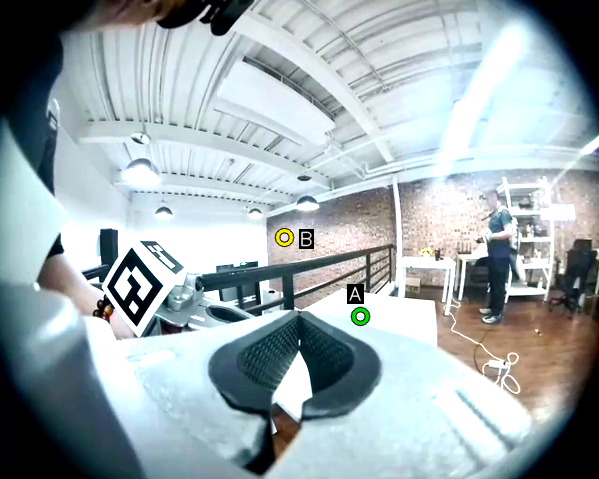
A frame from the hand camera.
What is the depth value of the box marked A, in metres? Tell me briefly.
Close to 0.44 metres.

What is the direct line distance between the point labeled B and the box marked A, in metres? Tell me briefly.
roughly 4.67 metres

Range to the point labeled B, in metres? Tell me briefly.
About 5.02 metres.

